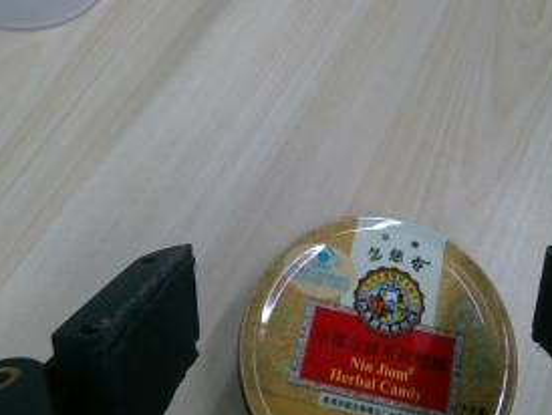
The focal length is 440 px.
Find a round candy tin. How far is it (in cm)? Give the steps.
Location: (377, 347)
Opposite edges: (240, 350), (514, 350)
Apparent span = 514 − 240 = 274 px
True span ≈ 7.0 cm
Depth = focal length × true span / apparent span = 440 × 7.0 / 274 = 11.2 cm
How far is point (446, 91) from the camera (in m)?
0.17
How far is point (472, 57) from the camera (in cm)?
17.9
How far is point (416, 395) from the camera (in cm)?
10.6
